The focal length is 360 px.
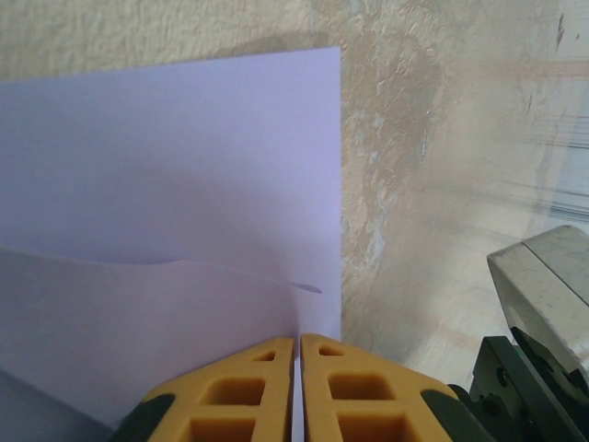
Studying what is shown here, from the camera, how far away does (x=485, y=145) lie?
19.7 centimetres

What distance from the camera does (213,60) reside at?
0.060 m

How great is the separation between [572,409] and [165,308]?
0.424 ft

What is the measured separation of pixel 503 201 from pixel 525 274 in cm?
21.2

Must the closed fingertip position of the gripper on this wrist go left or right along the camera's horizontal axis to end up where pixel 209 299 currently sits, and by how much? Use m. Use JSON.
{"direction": "left", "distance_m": 0.017}

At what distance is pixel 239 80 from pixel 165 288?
1.57 inches

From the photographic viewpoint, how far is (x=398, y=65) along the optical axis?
106 mm

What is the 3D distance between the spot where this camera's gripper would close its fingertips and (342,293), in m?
0.028

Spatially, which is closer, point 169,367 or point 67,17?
point 67,17

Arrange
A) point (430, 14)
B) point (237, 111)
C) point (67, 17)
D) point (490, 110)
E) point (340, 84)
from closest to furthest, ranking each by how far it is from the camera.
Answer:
point (67, 17) → point (237, 111) → point (340, 84) → point (430, 14) → point (490, 110)

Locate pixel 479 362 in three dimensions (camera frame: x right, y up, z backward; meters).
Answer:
(0.078, -0.059, -0.147)

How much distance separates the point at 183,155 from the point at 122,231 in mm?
16

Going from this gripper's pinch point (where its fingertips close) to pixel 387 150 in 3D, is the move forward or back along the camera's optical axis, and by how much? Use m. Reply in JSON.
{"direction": "forward", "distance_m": 0.020}

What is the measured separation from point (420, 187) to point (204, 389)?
0.110m

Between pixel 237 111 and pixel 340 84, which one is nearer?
pixel 237 111

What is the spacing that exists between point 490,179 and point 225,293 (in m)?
0.209

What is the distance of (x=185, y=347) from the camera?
2.76 inches

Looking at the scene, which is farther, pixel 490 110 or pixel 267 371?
pixel 490 110

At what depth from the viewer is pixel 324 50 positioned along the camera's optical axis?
0.079 metres

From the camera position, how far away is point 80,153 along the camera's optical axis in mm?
48

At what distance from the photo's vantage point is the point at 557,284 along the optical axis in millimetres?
83

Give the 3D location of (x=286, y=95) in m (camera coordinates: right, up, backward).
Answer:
(-0.001, 0.026, -0.075)

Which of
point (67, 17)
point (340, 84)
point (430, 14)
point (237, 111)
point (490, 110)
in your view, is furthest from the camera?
point (490, 110)

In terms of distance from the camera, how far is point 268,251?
0.082 metres

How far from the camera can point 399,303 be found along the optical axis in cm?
15.5

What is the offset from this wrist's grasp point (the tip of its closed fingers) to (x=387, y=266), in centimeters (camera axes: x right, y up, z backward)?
(3.6, 1.6, -4.2)

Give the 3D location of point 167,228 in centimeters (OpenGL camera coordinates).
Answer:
(-2.1, -0.2, -6.1)
